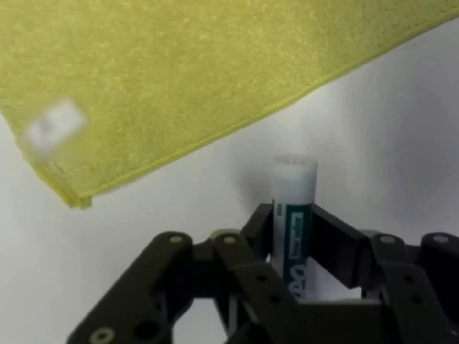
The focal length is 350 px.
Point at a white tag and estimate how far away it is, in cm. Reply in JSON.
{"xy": [54, 127], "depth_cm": 19.9}
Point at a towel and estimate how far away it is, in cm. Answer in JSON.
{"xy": [155, 86], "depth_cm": 19.6}
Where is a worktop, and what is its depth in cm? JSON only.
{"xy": [394, 157], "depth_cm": 21.4}
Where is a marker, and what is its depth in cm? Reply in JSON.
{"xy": [293, 227], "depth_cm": 15.2}
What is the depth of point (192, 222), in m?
0.224
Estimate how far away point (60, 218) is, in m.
0.220
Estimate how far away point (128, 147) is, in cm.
20.1
